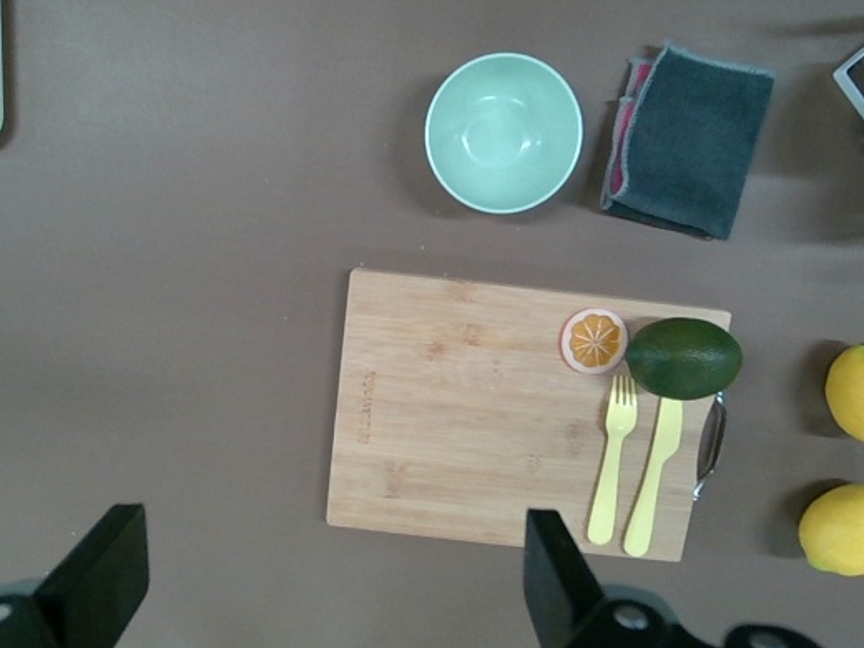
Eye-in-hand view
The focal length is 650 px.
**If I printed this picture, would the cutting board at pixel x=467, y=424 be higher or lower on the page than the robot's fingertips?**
Higher.

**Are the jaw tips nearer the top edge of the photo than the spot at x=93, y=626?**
Yes.

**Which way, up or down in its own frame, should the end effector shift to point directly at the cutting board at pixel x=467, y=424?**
Down.

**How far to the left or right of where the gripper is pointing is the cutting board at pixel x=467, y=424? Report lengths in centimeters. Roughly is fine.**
9 centimetres to the right.

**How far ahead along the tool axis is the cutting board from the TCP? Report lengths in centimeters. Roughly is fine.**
40 centimetres.

